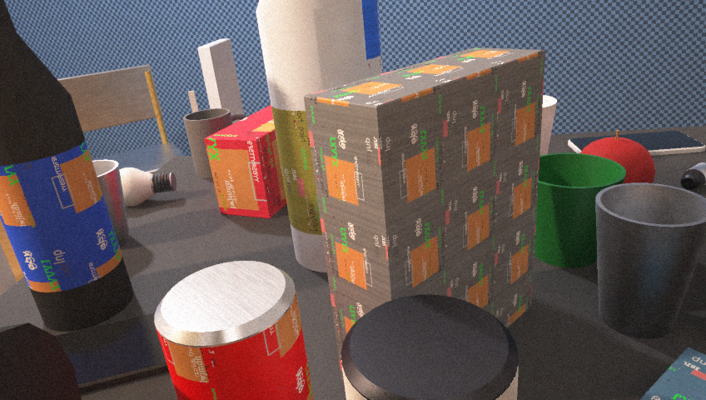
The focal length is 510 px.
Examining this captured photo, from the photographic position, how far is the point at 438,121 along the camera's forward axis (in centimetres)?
26.7

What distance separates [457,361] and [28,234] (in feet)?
1.158

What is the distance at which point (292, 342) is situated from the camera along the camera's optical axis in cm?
23.9

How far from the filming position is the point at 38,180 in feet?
1.258

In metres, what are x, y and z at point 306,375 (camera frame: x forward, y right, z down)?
(0.258, -0.023, 0.088)

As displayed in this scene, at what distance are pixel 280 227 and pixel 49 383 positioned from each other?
357 millimetres

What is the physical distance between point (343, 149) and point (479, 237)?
0.116 m

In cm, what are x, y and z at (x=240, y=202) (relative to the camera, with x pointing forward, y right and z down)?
(60.8, -13.4, 0.2)

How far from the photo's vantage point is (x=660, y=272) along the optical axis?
1.085 feet

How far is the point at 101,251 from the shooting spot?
1.414 ft

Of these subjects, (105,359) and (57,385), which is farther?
(105,359)

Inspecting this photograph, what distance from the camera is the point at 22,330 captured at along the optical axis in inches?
8.50

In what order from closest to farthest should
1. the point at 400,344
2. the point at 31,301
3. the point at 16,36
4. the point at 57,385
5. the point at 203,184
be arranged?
the point at 400,344, the point at 57,385, the point at 16,36, the point at 31,301, the point at 203,184

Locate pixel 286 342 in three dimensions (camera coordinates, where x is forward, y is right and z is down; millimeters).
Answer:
(234, -30, 65)

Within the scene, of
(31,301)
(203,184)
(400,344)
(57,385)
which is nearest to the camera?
(400,344)

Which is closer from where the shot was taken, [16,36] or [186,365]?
[186,365]

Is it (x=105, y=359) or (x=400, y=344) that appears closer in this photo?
(x=400, y=344)

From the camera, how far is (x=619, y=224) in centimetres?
33.1

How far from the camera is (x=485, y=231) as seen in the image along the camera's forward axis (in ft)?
1.076

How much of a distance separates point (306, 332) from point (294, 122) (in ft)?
0.561

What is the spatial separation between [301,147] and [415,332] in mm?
246

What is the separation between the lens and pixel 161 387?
0.362 m

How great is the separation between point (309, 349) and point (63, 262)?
0.210m
